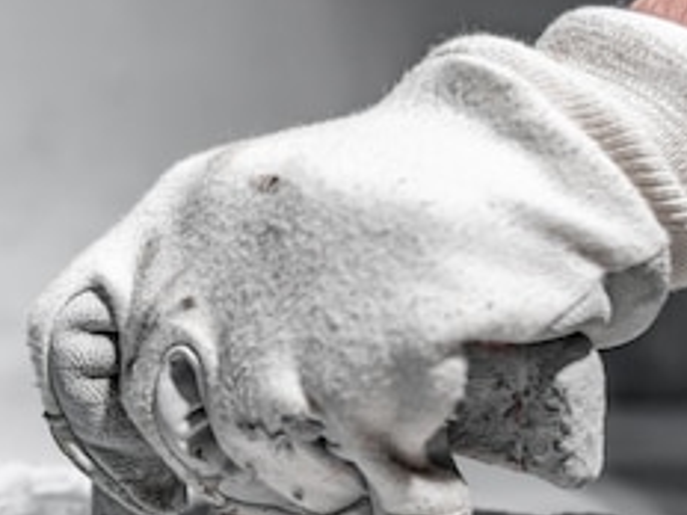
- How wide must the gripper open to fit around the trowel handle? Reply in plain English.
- 31 mm or so.
